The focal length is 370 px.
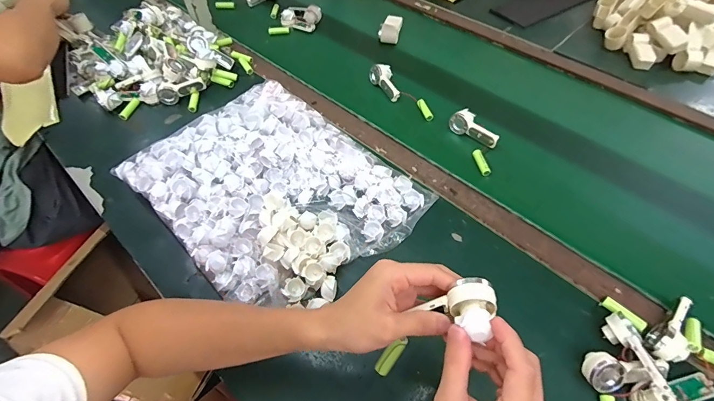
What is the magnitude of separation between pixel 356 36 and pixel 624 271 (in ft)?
2.795

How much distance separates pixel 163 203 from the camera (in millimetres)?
546

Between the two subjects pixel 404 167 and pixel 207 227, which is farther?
pixel 404 167

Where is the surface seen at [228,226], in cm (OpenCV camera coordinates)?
(-17.9, 3.6, 51.0)

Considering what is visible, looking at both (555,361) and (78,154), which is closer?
(555,361)

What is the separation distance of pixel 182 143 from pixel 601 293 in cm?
63.6

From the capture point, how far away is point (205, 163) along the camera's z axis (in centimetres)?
55.0

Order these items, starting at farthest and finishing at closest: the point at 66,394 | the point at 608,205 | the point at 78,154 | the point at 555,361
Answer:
the point at 608,205, the point at 78,154, the point at 555,361, the point at 66,394

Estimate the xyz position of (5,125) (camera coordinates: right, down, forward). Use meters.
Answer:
(-0.677, -0.145, 0.703)

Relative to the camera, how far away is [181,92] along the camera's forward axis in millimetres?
735

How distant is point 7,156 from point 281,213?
0.677 metres

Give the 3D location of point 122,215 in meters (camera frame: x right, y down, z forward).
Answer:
(-0.382, 0.024, 0.595)

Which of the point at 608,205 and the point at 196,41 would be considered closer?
the point at 196,41

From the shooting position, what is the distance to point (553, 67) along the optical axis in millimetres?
814

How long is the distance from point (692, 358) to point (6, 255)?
1282mm

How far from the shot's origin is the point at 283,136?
1.919ft

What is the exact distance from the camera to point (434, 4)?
97.2 cm

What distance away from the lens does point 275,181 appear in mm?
575

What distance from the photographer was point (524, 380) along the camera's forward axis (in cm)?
25.0

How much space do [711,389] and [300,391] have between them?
1.512 feet

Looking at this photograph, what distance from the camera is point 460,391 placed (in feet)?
0.911

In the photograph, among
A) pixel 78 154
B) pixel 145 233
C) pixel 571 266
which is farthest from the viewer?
pixel 78 154

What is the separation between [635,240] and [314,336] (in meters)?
0.861
